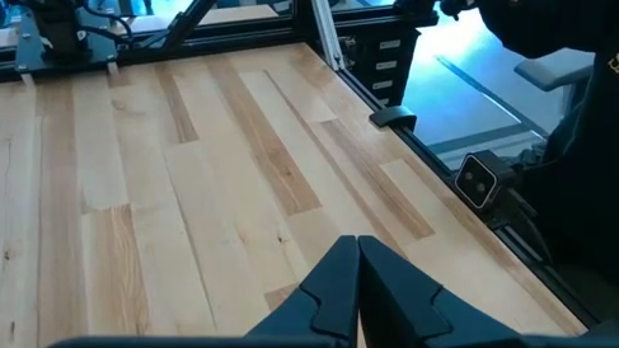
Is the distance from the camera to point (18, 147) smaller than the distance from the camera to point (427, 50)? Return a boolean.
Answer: true
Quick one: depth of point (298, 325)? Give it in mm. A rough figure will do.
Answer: 61 mm
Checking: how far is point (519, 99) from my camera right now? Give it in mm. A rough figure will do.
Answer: 2388 mm
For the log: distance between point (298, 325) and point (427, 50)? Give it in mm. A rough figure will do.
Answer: 3059 mm
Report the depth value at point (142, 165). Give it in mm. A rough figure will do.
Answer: 458 mm
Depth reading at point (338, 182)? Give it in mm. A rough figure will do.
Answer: 453 mm
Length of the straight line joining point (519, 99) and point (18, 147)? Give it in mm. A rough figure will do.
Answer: 2507 mm
